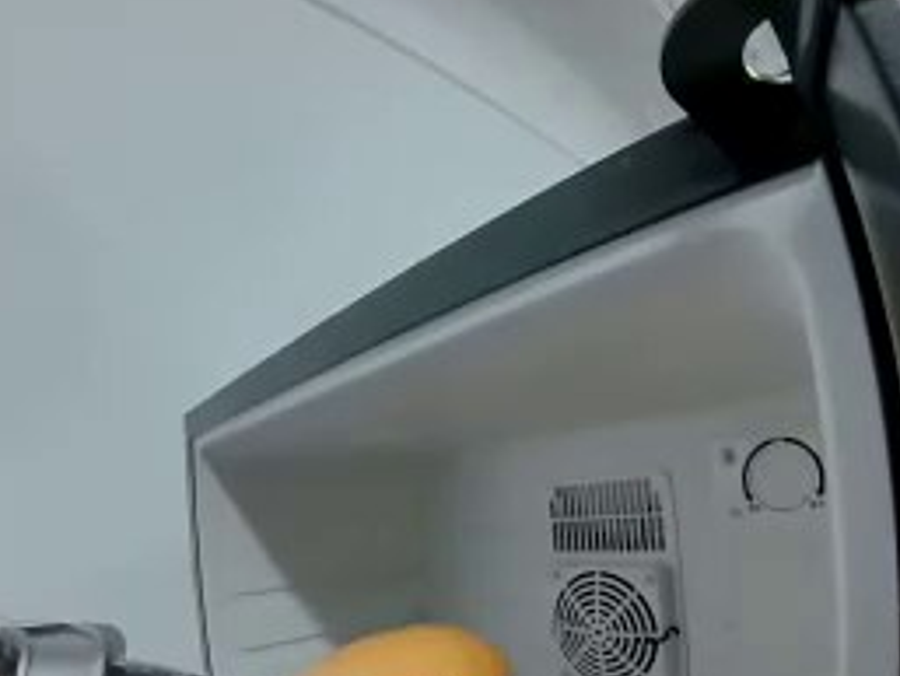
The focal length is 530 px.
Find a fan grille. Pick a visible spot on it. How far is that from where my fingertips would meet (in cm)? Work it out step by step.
Where the fingertips would meet: at (431, 667), depth ≈ 10.7 cm
Fan grille: at (614, 635), depth ≈ 31.3 cm
Forward = object depth - fingertip depth = 31.3 - 10.7 = 20.6 cm
Right of the fingertips ≈ 10.1 cm
Down from the fingertips ≈ 8.3 cm
Total distance = √(forward² + right² + down²) = √(20.6² + 10.1² + 8.3²) = 24.4 cm
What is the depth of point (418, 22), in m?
1.02
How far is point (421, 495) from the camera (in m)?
0.44
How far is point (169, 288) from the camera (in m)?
0.60
